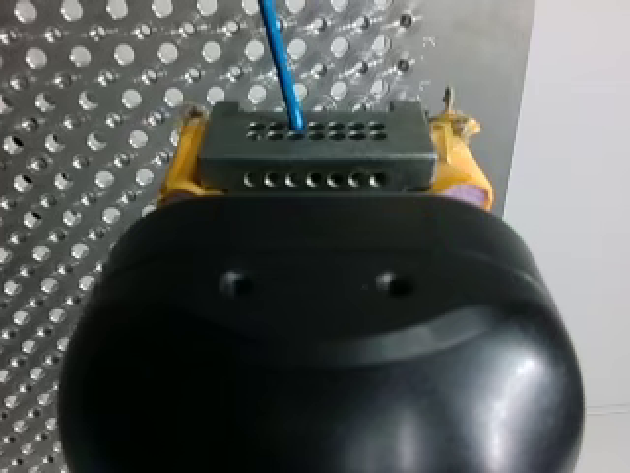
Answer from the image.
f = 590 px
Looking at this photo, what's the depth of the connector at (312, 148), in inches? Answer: Approximately 4.6 inches.
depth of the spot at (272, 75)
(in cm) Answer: The depth is 28.5 centimetres.
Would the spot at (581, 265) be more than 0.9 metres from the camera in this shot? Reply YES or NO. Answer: YES.
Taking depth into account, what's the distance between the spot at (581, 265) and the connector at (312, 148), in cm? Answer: Around 111.8 centimetres, point to point.
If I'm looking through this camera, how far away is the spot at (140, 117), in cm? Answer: The spot at (140, 117) sits about 28.7 centimetres away.
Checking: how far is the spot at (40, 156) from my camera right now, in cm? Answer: 29.0 centimetres, roughly.
